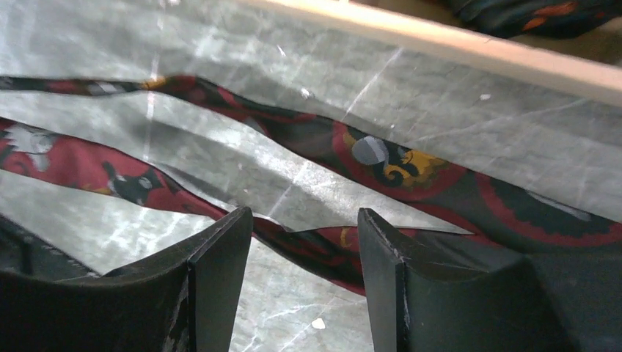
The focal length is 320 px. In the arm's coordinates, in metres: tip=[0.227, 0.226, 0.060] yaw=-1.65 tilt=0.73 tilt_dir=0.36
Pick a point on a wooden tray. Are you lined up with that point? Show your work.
Wooden tray: pixel (568, 66)
Where the gripper would land if it went straight down: (339, 186)
Gap right in the picture: about 0.096 m
Gap up in the picture: about 0.063 m
Picture right, in the arm's axes = (cos(yaw), sin(yaw)) = (cos(-1.65), sin(-1.65)) = (-0.079, -0.997)
Picture up, in the arm's axes = (-sin(yaw), cos(yaw)) = (0.997, -0.079)
Move = gap right * picture right + gap up * picture up = 0.096 * (-0.079, -0.997) + 0.063 * (0.997, -0.079) = (0.055, -0.101) m
New position = tip + move = (0.227, 0.226) + (0.055, -0.101) = (0.282, 0.125) m
Distance to move = sqrt(0.055^2 + (-0.101)^2) = 0.115 m
Lined up (within 0.02 m)? 0.115 >= 0.02, so no
